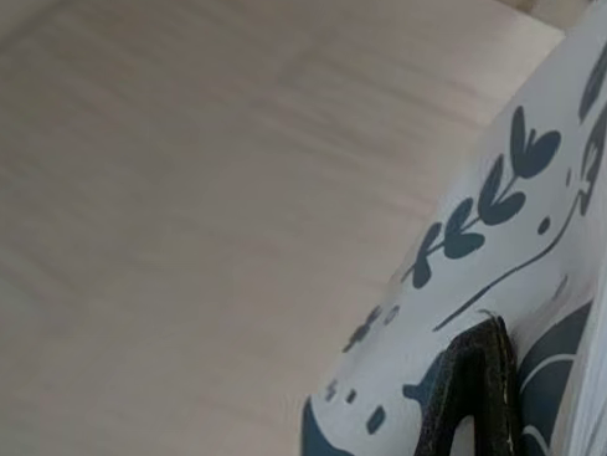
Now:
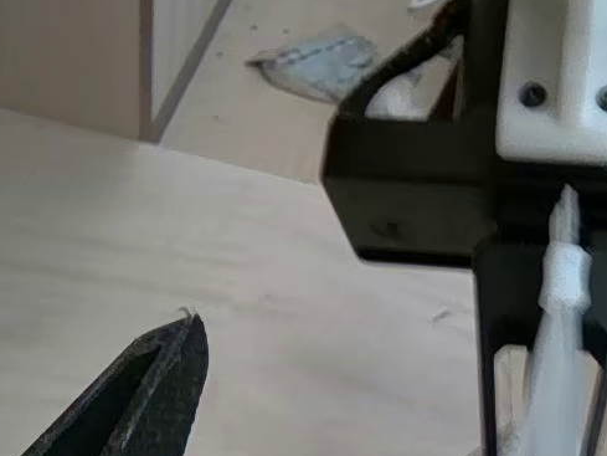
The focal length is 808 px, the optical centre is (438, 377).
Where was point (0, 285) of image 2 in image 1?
[379, 106]
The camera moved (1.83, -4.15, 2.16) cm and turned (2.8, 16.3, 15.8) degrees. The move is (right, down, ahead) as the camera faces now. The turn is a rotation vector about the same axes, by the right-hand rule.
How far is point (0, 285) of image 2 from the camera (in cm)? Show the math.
In image 1: (379, 106)
Lens distortion: small
Without the rotation = (379, 106) rotated by (-2.8, -16.3, -15.8) degrees = (69, 191)
Parallax in y = 191 - 285 = -94 px
Pixels from centre = 191 - 377 = -186 px
Depth = (focal length · move down - pixels from centre · move ahead) / parallax = (808 · (-4.15) - (-186) · 2.16) / (-94) = (-3353.2 - (-401.76)) / (-94) = -2951.44 / (-94) = 31.4 cm
